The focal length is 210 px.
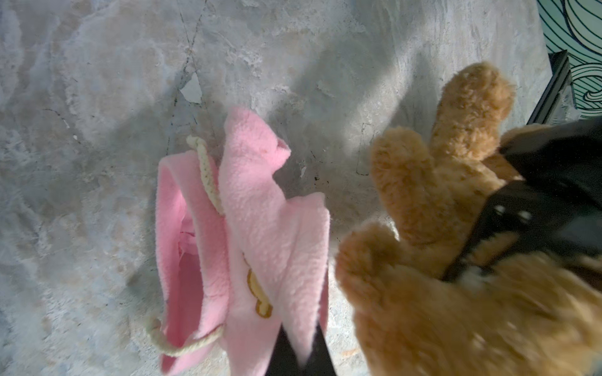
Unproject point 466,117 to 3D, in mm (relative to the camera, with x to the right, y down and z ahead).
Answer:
(165, -68, 204)

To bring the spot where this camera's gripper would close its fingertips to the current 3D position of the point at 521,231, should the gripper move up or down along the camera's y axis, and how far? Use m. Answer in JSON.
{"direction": "up", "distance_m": 0.031}

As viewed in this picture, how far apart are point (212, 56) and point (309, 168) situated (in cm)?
11.9

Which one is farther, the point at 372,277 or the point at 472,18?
the point at 472,18

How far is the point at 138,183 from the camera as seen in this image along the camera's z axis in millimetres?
153

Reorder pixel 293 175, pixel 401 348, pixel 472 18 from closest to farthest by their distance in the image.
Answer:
pixel 401 348
pixel 293 175
pixel 472 18

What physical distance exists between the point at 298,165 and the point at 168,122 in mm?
111

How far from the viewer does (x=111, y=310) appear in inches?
6.02

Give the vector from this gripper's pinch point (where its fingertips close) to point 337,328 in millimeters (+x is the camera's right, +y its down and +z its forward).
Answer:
(49, 95, 151)

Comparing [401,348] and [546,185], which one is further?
[546,185]

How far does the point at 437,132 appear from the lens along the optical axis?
218 mm

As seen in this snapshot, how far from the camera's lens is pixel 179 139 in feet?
0.531

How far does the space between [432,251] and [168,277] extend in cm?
17.2

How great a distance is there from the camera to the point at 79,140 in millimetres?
138

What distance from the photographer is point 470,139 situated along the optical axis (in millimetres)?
199

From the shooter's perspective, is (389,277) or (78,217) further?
(78,217)

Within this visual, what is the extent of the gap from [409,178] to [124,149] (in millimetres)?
208

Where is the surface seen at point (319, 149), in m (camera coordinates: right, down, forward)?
(0.024, -0.042, 0.214)

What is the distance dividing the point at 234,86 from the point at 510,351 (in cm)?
21.5

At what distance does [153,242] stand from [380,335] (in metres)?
0.163

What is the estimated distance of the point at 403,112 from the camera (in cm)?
26.0

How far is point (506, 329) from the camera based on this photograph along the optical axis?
0.275 ft

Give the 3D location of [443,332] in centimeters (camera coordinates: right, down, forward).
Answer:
(6.2, 5.5, 8.9)

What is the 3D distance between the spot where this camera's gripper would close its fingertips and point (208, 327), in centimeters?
5.3

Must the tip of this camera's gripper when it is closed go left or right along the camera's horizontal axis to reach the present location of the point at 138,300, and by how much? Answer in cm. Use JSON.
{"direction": "left", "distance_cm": 11.9}

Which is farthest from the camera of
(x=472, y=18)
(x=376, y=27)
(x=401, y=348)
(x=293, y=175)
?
(x=472, y=18)

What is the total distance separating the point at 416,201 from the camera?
15.8 cm
